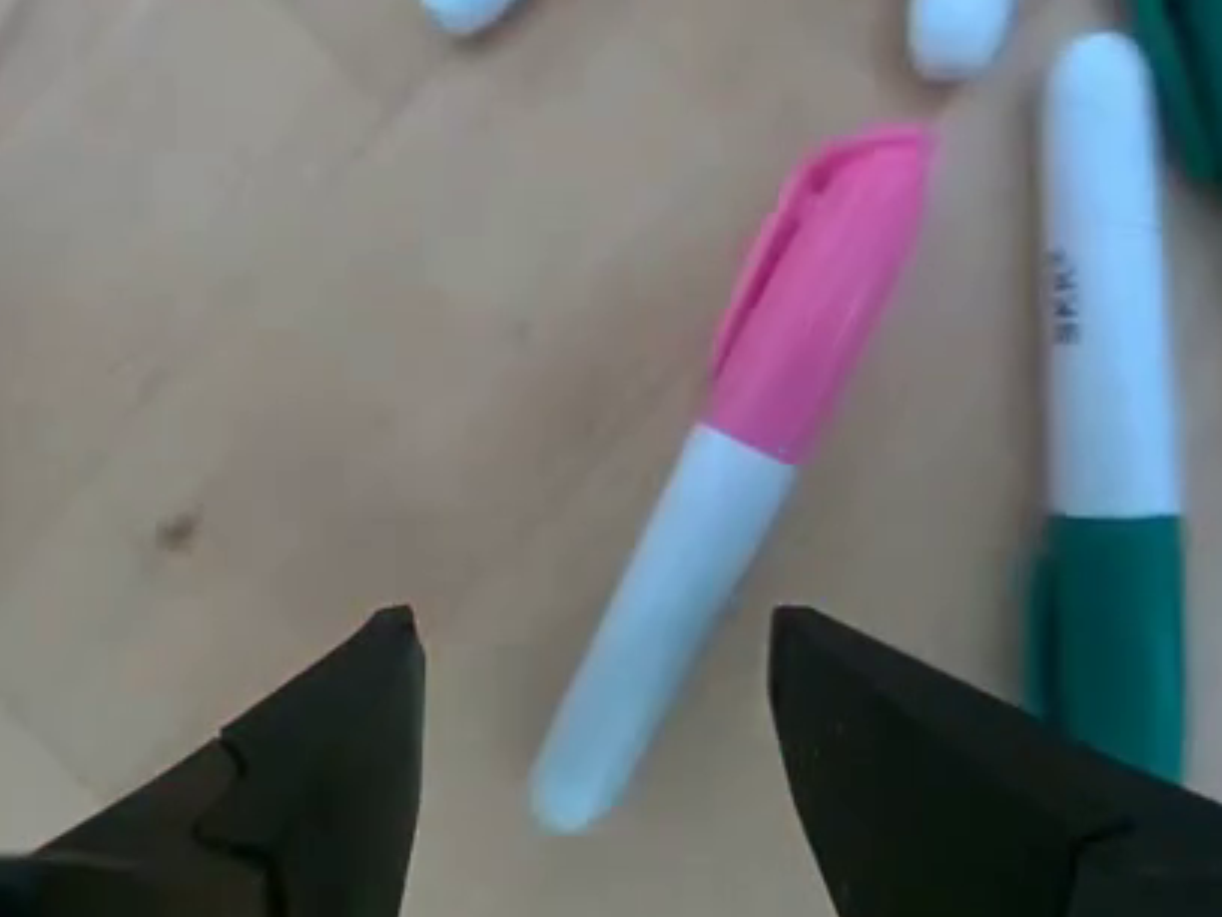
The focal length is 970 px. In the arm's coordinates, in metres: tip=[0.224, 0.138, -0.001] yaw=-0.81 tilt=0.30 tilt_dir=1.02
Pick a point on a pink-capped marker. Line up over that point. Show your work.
Pink-capped marker: pixel (735, 510)
Spot straight below the gripper: (588, 640)
Error right in the picture ≈ 0.016 m
Error up in the picture ≈ 0.015 m
Picture right, in the arm's axes = (cos(yaw), sin(yaw)) = (cos(-0.81), sin(-0.81)) = (0.689, -0.724)
Picture up, in the arm's axes = (-sin(yaw), cos(yaw)) = (0.724, 0.689)
Move = error right × picture right + error up × picture up = 0.016 × (0.689, -0.724) + 0.015 × (0.724, 0.689) = (0.022, -0.001) m
New position = tip + move = (0.224, 0.138) + (0.022, -0.001) = (0.246, 0.137) m
Length of the move = √(0.022² + (-0.001)²) = 0.022 m
Lined up before the move (within 0.02 m)? 0.022 ≥ 0.02, so no
